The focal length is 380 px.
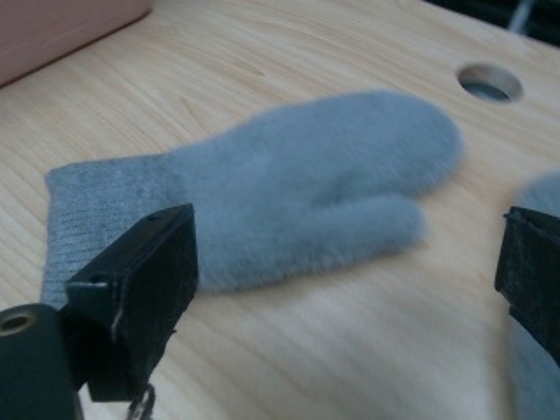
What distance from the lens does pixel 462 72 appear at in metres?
0.290

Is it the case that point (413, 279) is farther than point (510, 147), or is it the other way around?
point (510, 147)

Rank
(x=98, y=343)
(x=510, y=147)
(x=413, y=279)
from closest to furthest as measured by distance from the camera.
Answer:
(x=98, y=343), (x=413, y=279), (x=510, y=147)

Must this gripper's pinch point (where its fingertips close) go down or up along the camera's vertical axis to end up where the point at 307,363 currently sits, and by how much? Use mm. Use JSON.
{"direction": "down", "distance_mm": 60}

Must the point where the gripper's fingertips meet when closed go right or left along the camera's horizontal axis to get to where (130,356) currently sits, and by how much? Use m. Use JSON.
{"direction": "left", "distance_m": 0.043}

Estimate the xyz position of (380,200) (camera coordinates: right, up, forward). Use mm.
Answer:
(51, 5, 189)

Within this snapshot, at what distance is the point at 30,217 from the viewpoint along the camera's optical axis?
215 mm

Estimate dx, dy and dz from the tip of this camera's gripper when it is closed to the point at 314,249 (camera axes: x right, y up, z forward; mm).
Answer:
(-2, -12, 63)

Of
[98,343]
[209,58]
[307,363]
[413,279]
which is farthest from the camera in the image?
[209,58]

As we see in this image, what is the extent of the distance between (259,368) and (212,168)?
3.84 inches

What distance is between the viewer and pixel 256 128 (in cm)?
21.4

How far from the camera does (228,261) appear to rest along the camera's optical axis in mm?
168

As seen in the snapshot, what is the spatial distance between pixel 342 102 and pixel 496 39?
7.85 inches

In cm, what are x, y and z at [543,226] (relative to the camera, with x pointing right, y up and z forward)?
(5.7, -0.4, 7.8)

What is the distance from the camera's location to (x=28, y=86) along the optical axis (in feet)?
0.929

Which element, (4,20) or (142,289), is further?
(4,20)

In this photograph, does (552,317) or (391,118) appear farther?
(391,118)

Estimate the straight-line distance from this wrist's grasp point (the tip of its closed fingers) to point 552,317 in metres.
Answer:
0.056

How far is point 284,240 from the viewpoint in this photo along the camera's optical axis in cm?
17.3

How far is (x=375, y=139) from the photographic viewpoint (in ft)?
0.680

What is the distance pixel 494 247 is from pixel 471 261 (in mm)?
17

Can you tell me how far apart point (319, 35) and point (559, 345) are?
1.007ft

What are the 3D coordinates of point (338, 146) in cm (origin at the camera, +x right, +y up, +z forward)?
(3.2, 3.4, 20.4)

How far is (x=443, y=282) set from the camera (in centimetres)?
18.4

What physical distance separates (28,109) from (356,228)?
0.236 meters

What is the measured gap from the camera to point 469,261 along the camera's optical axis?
19.1 cm

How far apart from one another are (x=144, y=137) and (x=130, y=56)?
9.5 cm
